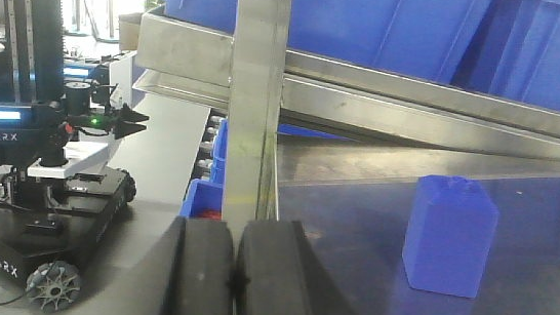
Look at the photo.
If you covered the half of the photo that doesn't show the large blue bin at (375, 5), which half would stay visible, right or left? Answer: Right
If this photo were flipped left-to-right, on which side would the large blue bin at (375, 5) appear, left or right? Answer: Left
